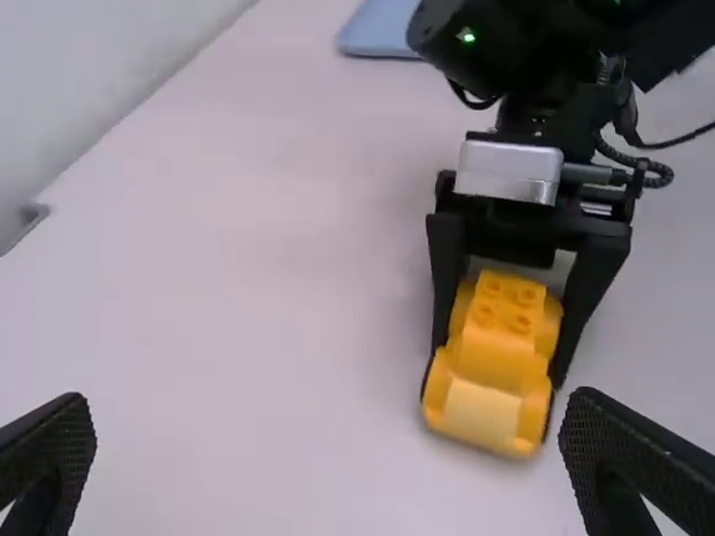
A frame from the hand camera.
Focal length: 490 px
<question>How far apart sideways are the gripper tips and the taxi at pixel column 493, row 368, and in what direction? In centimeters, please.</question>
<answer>right: 7.9 cm</answer>
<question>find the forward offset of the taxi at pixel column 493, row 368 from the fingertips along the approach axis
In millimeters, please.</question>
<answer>110 mm</answer>
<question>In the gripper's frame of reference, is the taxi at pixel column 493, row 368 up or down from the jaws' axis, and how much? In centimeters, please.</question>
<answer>down: 8.3 cm</answer>
